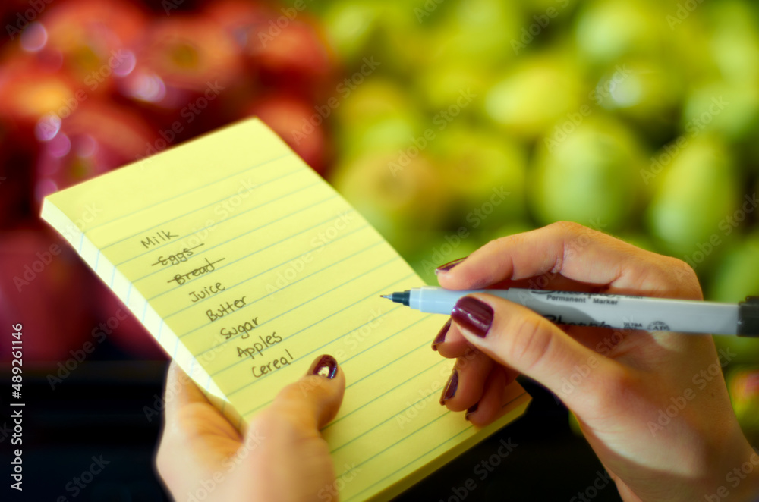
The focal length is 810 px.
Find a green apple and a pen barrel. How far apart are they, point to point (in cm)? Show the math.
Green apple: at (693, 198), depth ≈ 39.9 cm
Pen barrel: at (598, 310), depth ≈ 29.3 cm
Gap across the image ≈ 8.9 cm
Depth gap = 39.9 - 29.3 = 10.6 cm
Straight-line distance = √(gap across the image² + depth gap²) = √(8.9² + 10.6²) = 13.8 cm
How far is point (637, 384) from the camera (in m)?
0.293
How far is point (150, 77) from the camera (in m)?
0.413
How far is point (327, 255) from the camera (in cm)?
33.3
